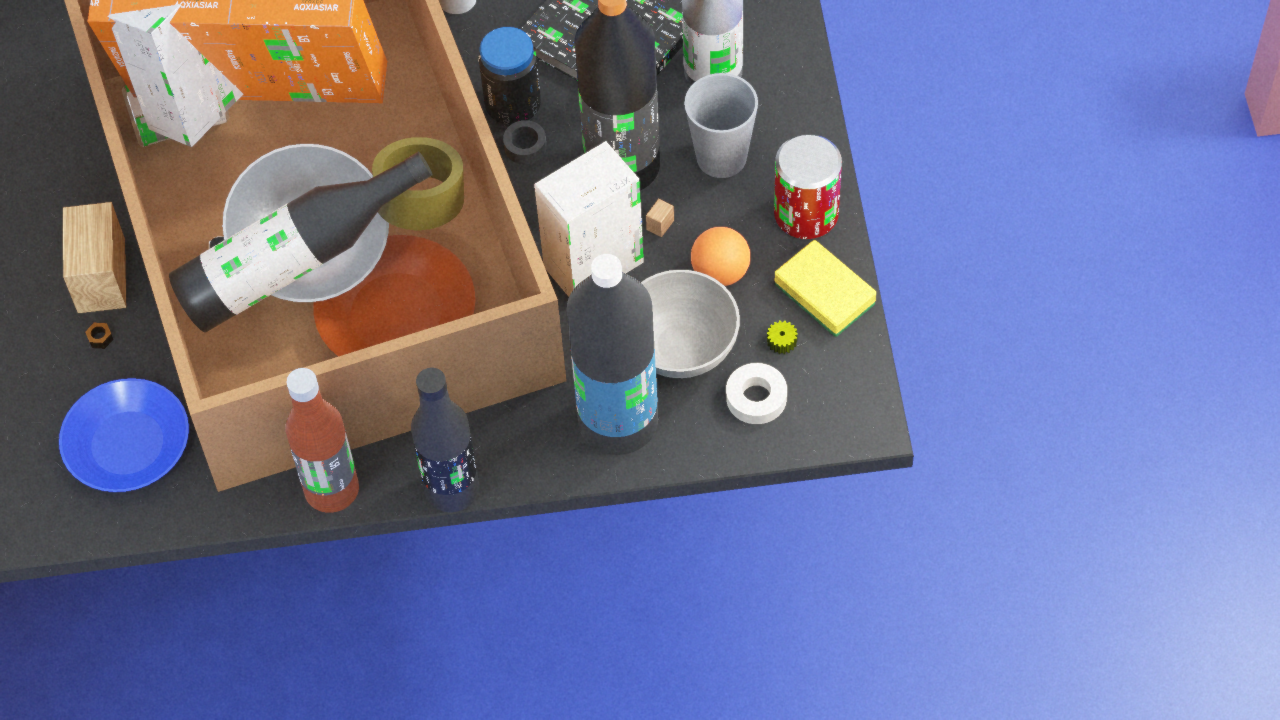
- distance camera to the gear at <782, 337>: 2.93 m
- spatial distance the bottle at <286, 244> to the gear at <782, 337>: 0.55 m
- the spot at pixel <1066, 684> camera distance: 3.57 m
